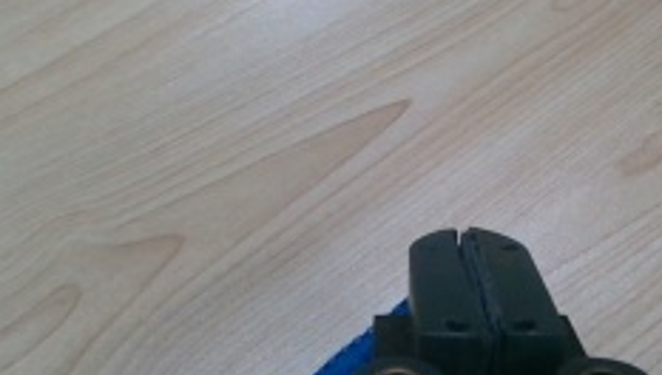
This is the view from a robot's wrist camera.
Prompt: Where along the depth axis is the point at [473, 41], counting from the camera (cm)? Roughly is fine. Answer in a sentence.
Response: Along the camera's viewing axis, the point at [473, 41] is 19 centimeters out.

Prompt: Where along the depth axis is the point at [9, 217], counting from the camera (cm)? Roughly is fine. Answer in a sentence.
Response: Along the camera's viewing axis, the point at [9, 217] is 16 centimeters out.

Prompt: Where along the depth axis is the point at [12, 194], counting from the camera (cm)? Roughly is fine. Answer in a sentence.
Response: Along the camera's viewing axis, the point at [12, 194] is 16 centimeters out.

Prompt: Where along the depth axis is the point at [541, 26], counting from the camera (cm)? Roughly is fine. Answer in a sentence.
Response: Along the camera's viewing axis, the point at [541, 26] is 19 centimeters out.

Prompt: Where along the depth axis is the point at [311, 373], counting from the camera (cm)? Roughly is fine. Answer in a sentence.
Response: Along the camera's viewing axis, the point at [311, 373] is 14 centimeters out.

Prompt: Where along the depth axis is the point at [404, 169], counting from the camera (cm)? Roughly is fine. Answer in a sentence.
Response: Along the camera's viewing axis, the point at [404, 169] is 16 centimeters out.

